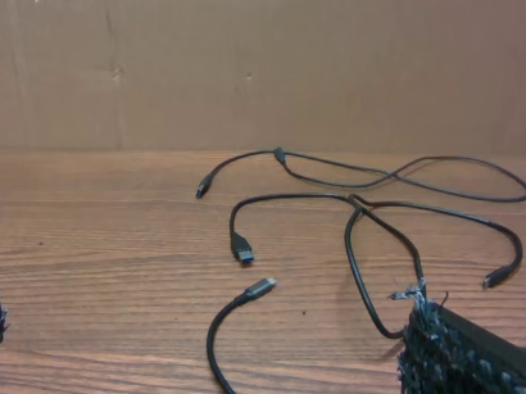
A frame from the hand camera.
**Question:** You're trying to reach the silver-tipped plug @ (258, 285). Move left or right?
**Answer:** right

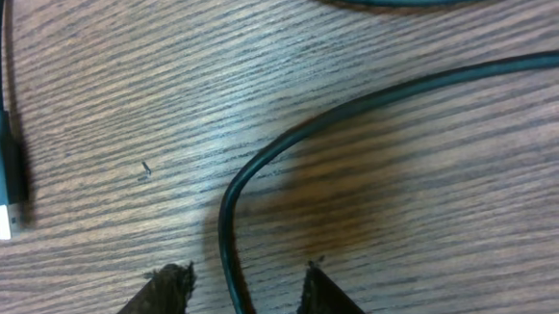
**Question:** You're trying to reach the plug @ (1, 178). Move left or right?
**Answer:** left

